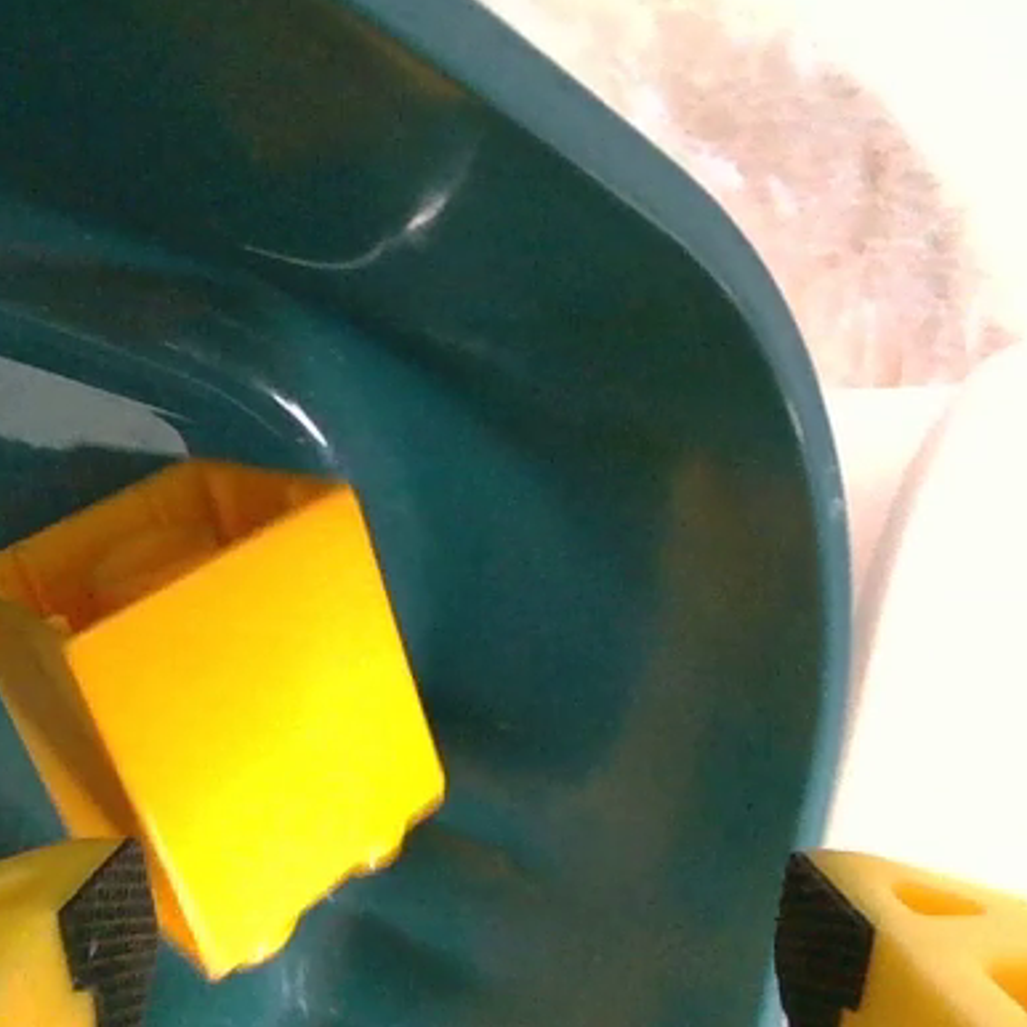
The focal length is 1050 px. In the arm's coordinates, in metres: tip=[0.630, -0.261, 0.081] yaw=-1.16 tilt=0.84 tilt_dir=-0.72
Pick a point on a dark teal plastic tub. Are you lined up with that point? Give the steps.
Dark teal plastic tub: pixel (663, 400)
Spot straight below the gripper: (335, 832)
Gap right in the image ≈ 0.024 m
Gap up in the image ≈ 0.044 m
Image right, in the arm's axes = (cos(yaw), sin(yaw)) = (cos(-1.16), sin(-1.16)) = (0.399, -0.917)
Image up, in the arm's axes = (-sin(yaw), cos(yaw)) = (0.917, 0.399)
Move = gap right × image right + gap up × image up = 0.024 × (0.399, -0.917) + 0.044 × (0.917, 0.399) = (0.050, -0.004) m
New position = tip + move = (0.630, -0.261) + (0.050, -0.004) = (0.680, -0.265) m
Length of the move = √(0.050² + (-0.004)²) = 0.050 m
Lined up (within 0.02 m)? 0.050 ≥ 0.02, so no
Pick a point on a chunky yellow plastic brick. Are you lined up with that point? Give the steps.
Chunky yellow plastic brick: pixel (224, 706)
Spot straight below the gripper: (335, 832)
Gap right in the image ≈ -0.013 m
Gap up in the image ≈ 0.016 m
Image right, in the arm's axes = (cos(yaw), sin(yaw)) = (cos(-1.16), sin(-1.16)) = (0.399, -0.917)
Image up, in the arm's axes = (-sin(yaw), cos(yaw)) = (0.917, 0.399)
Move = gap right × image right + gap up × image up = -0.013 × (0.399, -0.917) + 0.016 × (0.917, 0.399) = (0.009, 0.018) m
New position = tip + move = (0.630, -0.261) + (0.009, 0.018) = (0.639, -0.243) m
Length of the move = √(0.009² + 0.018²) = 0.02012 m
Lined up (within 0.02 m)? 0.02012 ≥ 0.02, so no
